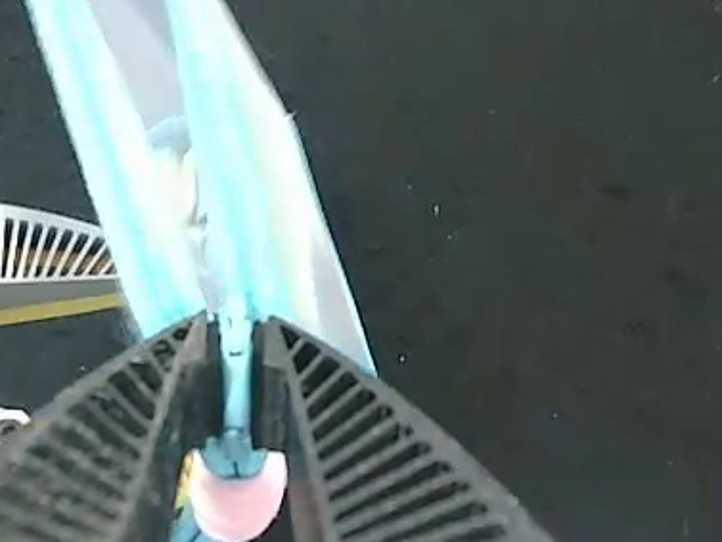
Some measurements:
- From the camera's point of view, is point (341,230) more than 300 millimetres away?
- yes
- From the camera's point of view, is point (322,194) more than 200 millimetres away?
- yes
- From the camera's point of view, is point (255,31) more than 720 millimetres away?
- no
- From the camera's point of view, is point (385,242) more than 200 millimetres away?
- yes
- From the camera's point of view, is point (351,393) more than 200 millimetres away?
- no
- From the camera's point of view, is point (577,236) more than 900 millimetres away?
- no
